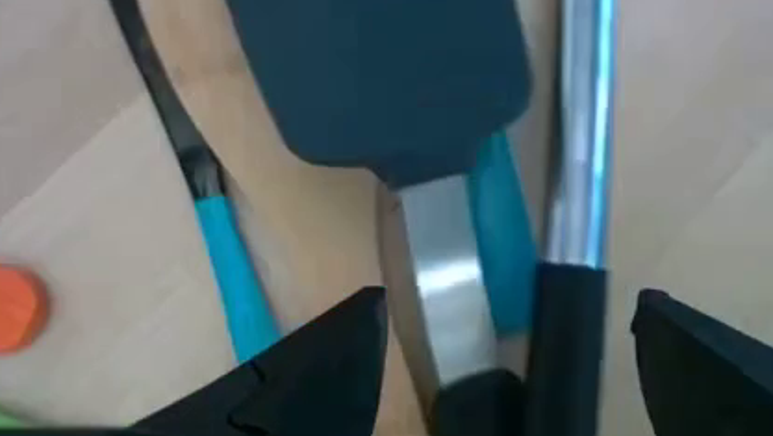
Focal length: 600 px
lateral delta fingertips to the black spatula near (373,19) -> Left 0.030 m.
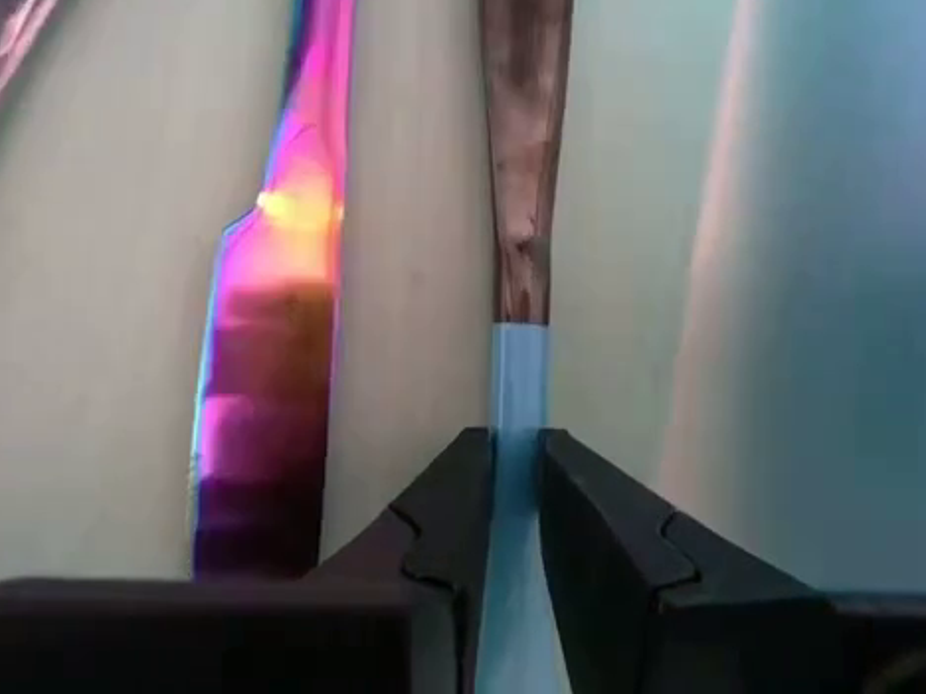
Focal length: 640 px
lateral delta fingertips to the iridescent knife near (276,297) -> Left 0.037 m.
